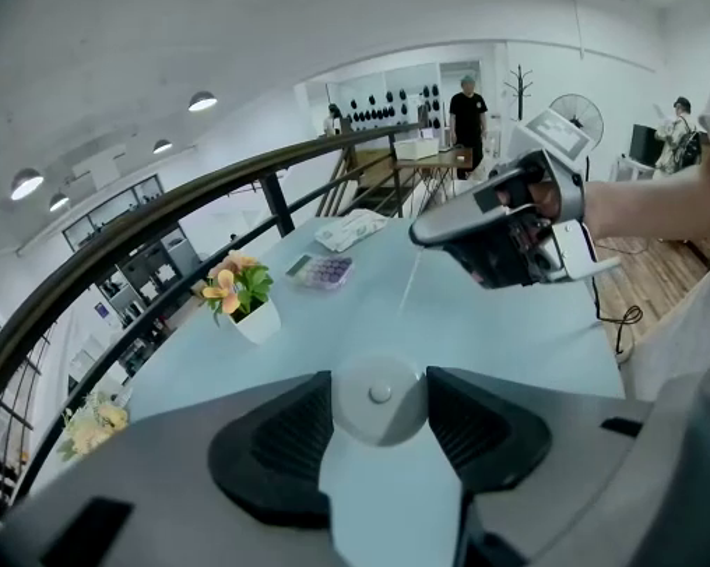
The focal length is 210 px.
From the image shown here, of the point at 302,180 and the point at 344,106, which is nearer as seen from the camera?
the point at 302,180

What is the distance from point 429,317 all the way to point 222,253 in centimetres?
62.9

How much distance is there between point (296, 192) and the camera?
268.9cm

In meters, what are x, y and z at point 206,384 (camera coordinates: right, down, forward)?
(-0.244, 0.168, 0.298)

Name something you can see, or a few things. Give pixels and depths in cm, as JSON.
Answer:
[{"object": "thin pale tape", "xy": [407, 291], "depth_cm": 37.3}]

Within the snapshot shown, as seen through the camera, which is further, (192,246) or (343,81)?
(192,246)

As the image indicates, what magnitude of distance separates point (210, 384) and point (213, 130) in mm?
6293

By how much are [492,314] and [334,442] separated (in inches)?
11.07

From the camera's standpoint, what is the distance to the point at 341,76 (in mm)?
3187

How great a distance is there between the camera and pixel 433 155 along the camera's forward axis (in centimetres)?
152.7

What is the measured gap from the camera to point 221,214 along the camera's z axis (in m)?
4.759

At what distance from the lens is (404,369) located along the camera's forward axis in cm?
9.6

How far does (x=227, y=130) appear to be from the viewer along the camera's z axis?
153.63 inches

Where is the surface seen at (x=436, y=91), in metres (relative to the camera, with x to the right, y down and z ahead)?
(1.619, -3.969, 3.136)

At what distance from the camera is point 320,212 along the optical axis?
3005 mm

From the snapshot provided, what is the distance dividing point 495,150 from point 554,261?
12.366 ft

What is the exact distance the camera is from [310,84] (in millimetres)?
3223

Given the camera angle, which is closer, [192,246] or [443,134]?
[443,134]
